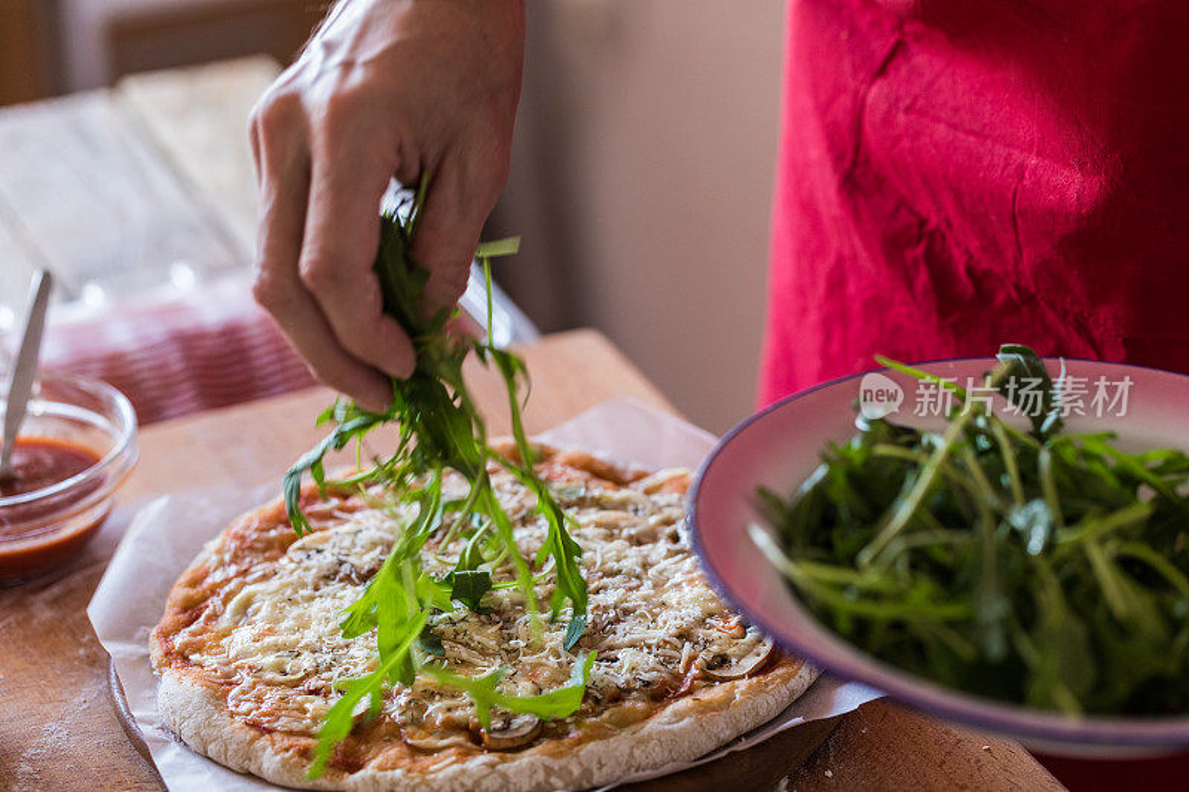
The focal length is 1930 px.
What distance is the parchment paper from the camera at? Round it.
97 centimeters.
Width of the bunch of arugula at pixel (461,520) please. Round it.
11 centimeters.
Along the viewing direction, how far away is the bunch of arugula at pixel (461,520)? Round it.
78 centimeters.
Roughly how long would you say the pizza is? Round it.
28 centimeters.
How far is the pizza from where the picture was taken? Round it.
79 centimeters.
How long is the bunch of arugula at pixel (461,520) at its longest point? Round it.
22 centimeters.
